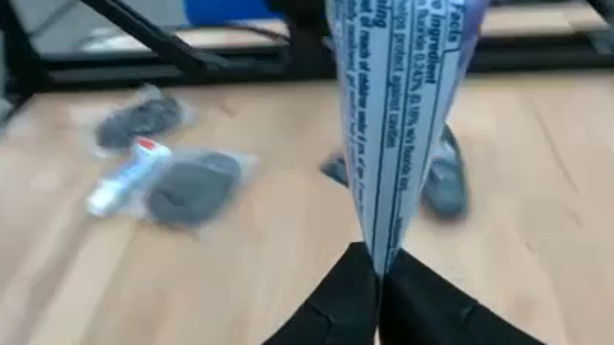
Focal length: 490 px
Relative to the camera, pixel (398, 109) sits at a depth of 7.7 cm.
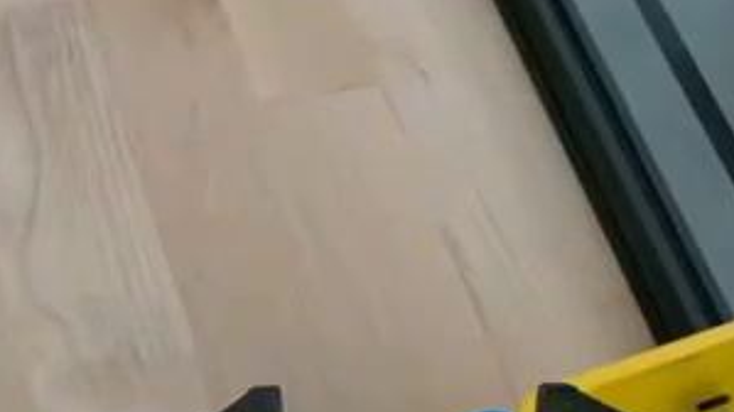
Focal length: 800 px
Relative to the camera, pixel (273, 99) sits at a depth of 27.5 cm.
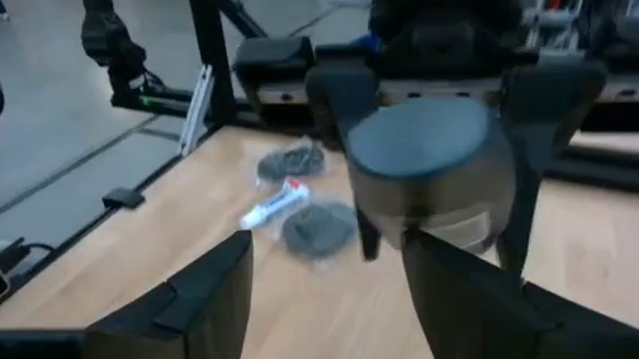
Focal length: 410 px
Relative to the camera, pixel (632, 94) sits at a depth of 16.8 cm.
